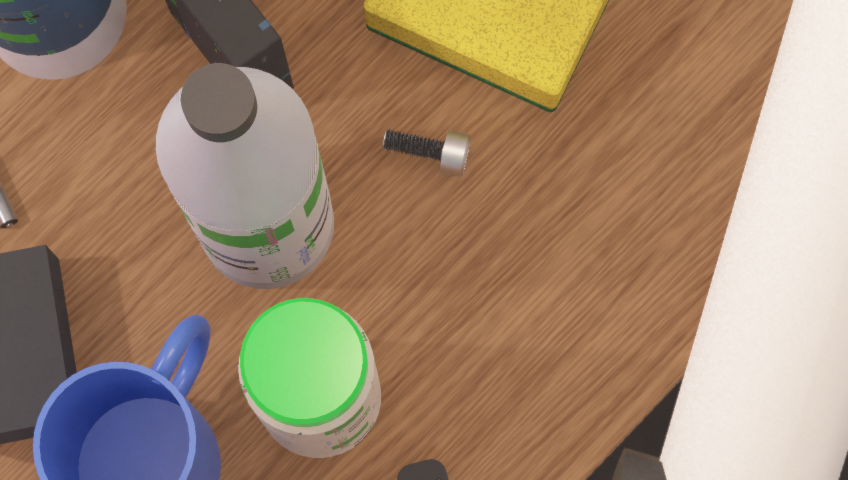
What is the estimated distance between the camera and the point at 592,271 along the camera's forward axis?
99.6 cm

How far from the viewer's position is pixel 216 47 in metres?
0.945

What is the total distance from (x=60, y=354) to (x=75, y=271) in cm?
5.9

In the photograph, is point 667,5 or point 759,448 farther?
point 667,5

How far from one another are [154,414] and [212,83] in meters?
0.245

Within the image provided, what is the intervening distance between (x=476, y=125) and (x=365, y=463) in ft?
0.606

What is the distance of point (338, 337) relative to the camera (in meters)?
0.869

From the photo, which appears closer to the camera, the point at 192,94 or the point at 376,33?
the point at 192,94

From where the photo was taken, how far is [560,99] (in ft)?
3.316

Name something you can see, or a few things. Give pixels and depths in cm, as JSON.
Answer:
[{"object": "mug", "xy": [131, 419], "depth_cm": 97.7}, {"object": "bottle", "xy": [247, 174], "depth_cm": 82.6}]

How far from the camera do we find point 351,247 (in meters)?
1.000

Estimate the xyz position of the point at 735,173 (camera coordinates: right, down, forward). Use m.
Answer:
(0.161, -0.034, 1.006)

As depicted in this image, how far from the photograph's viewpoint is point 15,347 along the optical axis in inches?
37.63

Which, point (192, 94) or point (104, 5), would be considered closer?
point (192, 94)

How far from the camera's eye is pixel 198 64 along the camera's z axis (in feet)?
3.355

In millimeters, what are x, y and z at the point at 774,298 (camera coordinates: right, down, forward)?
(101, 17, 560)

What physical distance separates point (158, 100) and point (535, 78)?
0.652 ft

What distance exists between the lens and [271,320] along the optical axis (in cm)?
87.1
